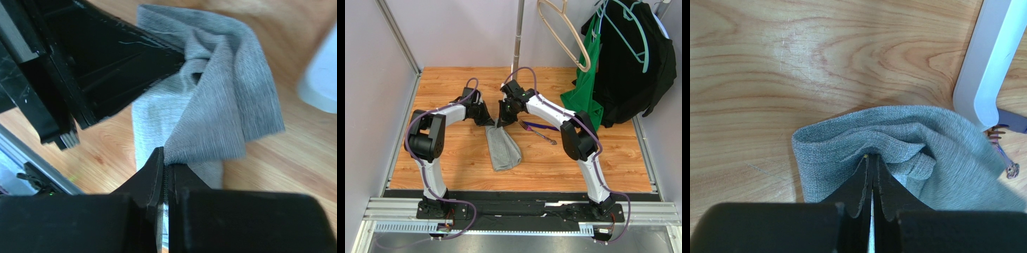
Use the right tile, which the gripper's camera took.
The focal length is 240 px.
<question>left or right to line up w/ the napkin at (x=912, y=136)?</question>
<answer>Right</answer>
